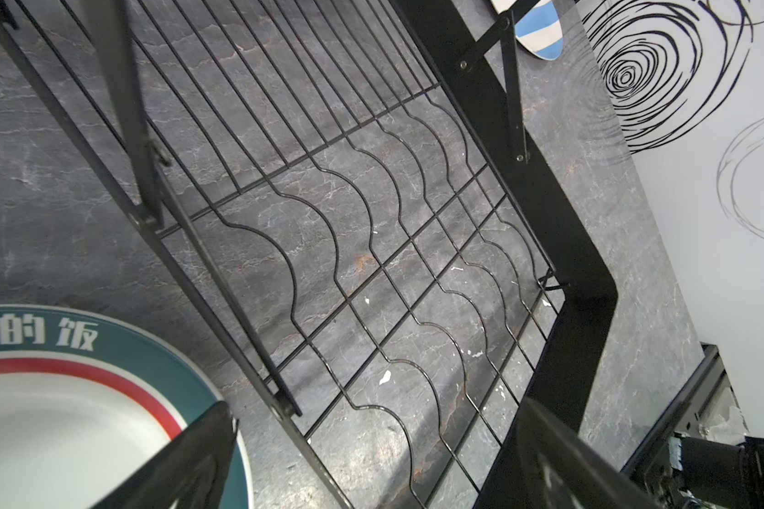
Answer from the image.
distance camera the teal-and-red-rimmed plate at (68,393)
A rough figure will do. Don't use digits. One hundred thirty-nine millimetres
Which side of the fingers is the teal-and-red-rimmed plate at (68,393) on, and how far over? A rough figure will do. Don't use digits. Left by one hundred forty-one millimetres
